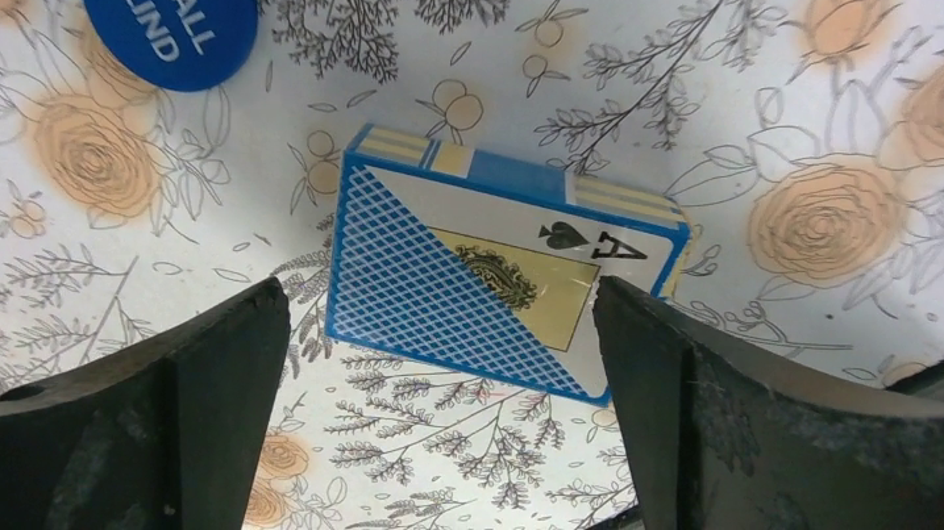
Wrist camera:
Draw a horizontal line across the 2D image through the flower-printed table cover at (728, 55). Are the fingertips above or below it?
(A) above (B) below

B

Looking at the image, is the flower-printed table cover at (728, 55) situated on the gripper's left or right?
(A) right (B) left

A

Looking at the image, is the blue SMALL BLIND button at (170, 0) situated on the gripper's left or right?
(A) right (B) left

B

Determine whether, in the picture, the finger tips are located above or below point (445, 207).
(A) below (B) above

A

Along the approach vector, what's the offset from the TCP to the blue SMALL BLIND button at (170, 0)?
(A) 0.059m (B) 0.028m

A

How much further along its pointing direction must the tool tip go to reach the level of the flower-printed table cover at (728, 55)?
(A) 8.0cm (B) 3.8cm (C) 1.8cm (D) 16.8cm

B

